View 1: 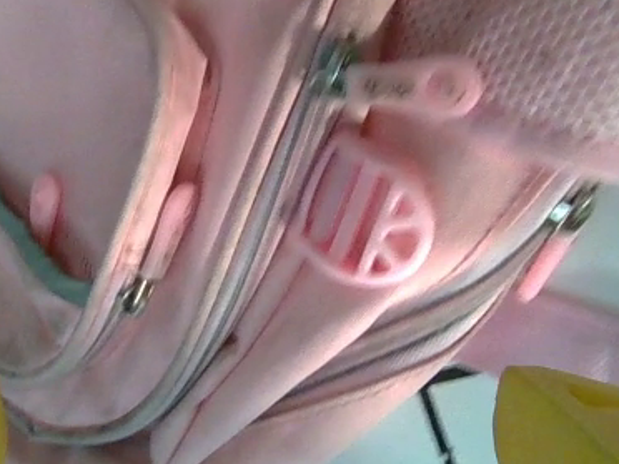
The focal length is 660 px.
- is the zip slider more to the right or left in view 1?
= right
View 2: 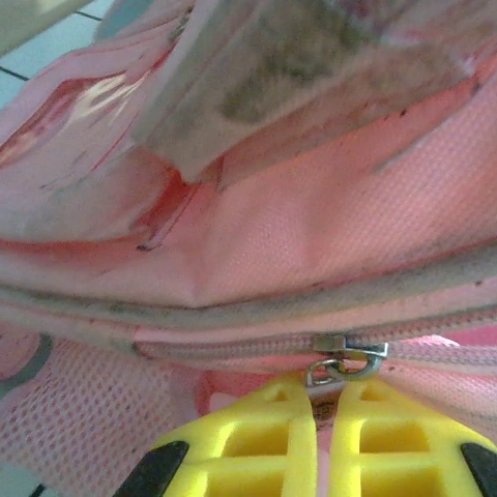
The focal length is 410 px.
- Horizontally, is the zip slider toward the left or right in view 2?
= right
